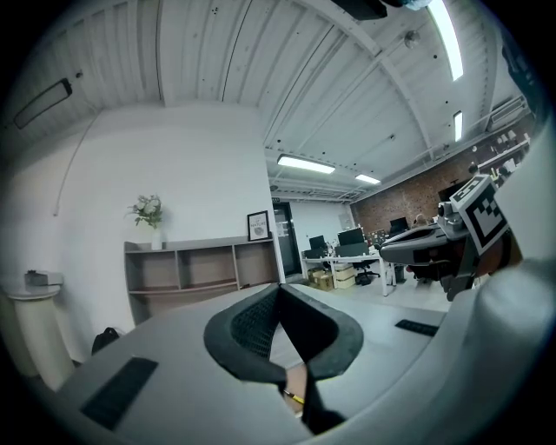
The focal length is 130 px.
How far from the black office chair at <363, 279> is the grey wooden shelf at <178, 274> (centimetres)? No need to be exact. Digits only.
366
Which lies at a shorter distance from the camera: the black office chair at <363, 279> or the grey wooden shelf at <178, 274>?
grey wooden shelf
